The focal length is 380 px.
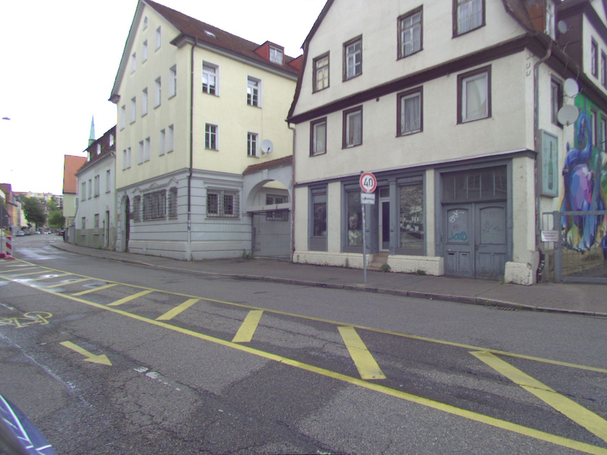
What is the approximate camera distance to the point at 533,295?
8.81 metres

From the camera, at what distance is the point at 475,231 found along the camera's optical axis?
38.1 feet

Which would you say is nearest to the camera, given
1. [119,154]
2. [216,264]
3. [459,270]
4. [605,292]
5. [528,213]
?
[605,292]

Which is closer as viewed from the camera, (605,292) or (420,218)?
(605,292)

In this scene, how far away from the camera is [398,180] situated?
1363 cm

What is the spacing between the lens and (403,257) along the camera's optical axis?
1330cm

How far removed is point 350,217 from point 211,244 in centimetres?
815

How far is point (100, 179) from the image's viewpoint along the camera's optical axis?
105ft

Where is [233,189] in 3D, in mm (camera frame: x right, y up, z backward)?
(-3845, 2055, -20799)

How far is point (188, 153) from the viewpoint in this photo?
19.1 metres

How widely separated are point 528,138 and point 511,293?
4406 millimetres

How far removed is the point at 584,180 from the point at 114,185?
28647 millimetres

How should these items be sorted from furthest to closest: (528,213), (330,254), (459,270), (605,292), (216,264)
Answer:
(216,264) → (330,254) → (459,270) → (528,213) → (605,292)

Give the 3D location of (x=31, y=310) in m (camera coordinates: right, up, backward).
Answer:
(-5.20, -1.54, -7.38)

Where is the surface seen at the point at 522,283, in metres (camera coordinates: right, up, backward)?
(5.97, -1.49, -10.19)

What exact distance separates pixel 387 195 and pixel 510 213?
4821mm

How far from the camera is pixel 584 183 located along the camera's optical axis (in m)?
13.5

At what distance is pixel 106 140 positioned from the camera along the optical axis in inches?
1341

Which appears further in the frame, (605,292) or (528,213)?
(528,213)

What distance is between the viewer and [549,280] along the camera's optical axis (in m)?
10.7

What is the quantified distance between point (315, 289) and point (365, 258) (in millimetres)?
4514

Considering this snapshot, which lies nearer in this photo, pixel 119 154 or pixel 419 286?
pixel 419 286

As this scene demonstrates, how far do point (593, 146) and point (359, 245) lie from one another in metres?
9.78
